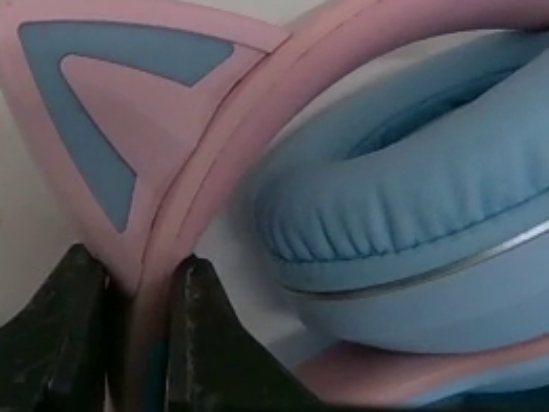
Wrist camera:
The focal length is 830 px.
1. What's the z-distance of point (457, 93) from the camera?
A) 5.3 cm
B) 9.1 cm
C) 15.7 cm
C
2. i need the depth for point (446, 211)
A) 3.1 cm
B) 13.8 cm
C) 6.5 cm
B
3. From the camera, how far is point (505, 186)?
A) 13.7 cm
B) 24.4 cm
A
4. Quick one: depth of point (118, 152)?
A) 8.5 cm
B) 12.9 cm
B
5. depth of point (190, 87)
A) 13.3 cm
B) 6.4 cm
A
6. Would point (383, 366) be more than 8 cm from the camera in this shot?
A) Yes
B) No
A
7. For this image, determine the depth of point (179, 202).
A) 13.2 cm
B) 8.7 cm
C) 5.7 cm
A
